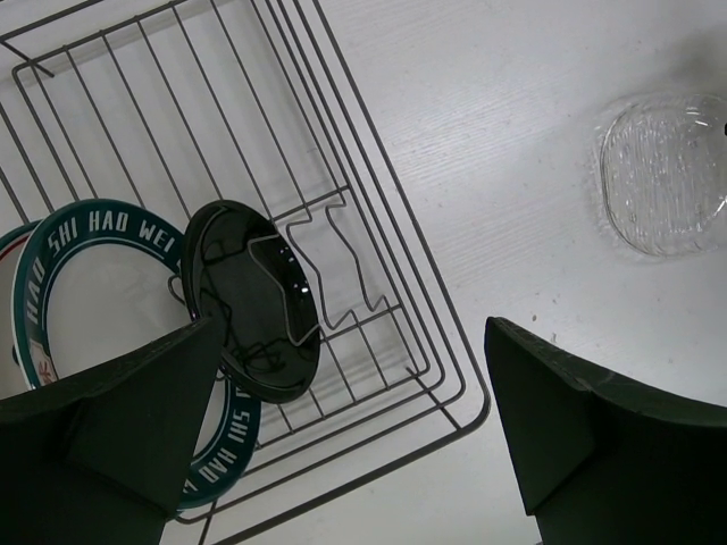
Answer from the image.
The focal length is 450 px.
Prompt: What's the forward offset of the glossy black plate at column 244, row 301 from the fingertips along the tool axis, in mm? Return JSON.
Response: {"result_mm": 99}

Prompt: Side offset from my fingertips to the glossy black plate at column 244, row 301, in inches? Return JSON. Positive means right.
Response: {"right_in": -3.1}

